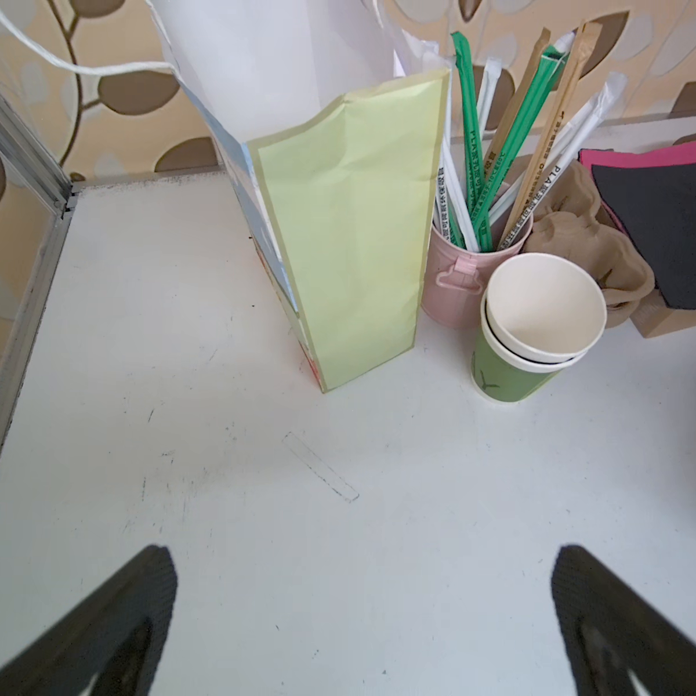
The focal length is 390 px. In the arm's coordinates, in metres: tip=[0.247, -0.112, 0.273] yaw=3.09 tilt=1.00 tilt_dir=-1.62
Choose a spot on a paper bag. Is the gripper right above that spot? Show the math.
Paper bag: at (352, 240)
Where the gripper would land: (362, 589)
Offset right in the image: about -0.006 m
Offset up in the image: about 0.179 m
Image right, in the arm's axes = (cos(yaw), sin(yaw)) = (cos(3.09), sin(3.09)) = (-0.999, 0.052)
Image up, in the arm's axes = (-sin(yaw), cos(yaw)) = (-0.052, -0.999)
Move = offset right * image right + offset up * image up = -0.006 * (-0.999, 0.052) + 0.179 * (-0.052, -0.999) = (-0.003, -0.179) m
New position = tip + move = (0.247, -0.112) + (-0.003, -0.179) = (0.244, -0.291) m
Distance to move = sqrt((-0.003)^2 + (-0.179)^2) = 0.179 m
Lined up (within 0.02 m)? 0.179 >= 0.02, so no
